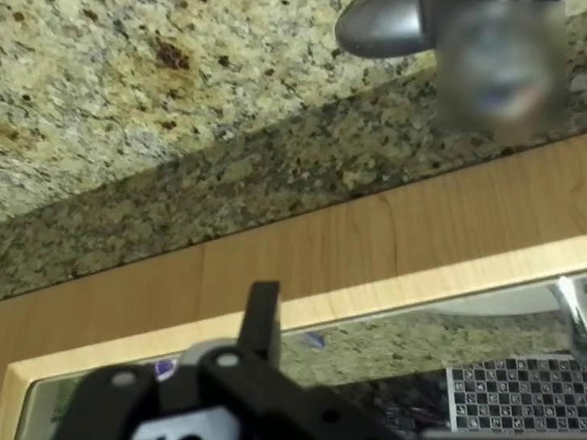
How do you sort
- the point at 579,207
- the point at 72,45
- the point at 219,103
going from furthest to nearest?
the point at 219,103 > the point at 72,45 > the point at 579,207

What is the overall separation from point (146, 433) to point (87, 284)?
0.320 metres

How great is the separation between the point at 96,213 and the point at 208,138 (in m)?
0.108

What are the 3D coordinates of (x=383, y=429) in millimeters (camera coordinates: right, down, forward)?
(14, 32, 88)

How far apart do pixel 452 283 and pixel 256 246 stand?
0.385 ft

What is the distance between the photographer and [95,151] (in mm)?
424

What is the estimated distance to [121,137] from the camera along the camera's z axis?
16.10 inches

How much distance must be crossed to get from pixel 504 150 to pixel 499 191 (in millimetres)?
23

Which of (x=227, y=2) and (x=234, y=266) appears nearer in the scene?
(x=227, y=2)

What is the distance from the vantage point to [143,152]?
421 millimetres

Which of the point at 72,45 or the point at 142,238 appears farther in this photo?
the point at 142,238

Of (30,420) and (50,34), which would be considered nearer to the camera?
(50,34)

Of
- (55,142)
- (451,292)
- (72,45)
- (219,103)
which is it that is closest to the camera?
(451,292)

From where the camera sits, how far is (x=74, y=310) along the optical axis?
1.311ft

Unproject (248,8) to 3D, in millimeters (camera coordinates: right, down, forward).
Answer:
(-23, -111, 315)

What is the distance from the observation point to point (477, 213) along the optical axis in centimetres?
28.0

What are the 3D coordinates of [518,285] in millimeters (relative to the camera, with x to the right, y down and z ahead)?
(106, 31, 270)

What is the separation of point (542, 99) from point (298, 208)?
0.149 metres

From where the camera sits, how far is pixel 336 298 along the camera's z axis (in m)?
0.302

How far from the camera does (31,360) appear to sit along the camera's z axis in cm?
39.7

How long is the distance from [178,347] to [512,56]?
24.3 centimetres

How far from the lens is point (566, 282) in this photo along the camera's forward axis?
265mm

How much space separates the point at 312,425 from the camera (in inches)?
3.46
